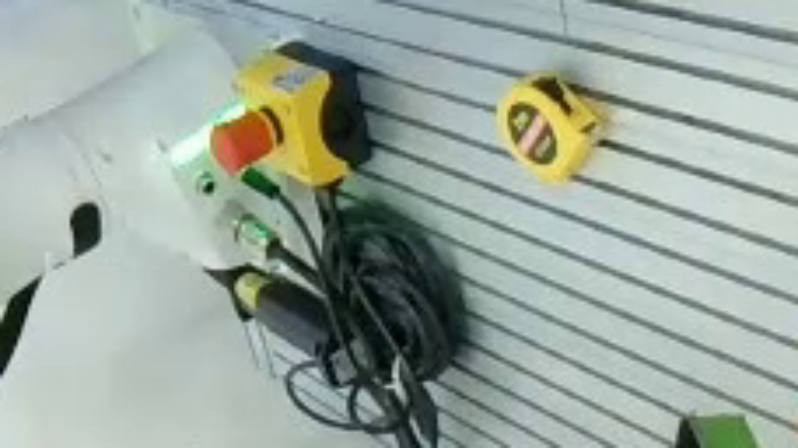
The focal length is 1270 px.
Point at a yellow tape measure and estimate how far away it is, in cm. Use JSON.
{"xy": [551, 124], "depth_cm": 70.8}
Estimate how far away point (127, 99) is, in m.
0.980
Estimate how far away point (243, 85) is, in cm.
91.1
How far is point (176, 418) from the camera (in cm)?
177.9
